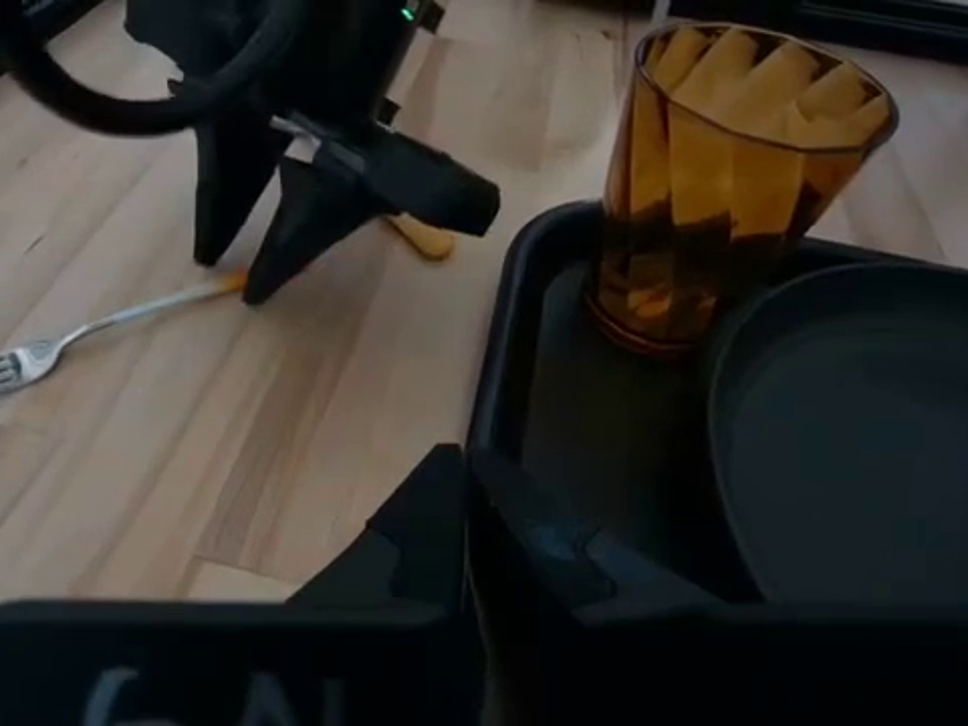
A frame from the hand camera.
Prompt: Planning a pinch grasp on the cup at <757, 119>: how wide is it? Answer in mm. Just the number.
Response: 83

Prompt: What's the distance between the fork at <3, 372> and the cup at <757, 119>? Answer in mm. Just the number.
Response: 324

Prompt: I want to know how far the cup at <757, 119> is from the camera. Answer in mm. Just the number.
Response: 264

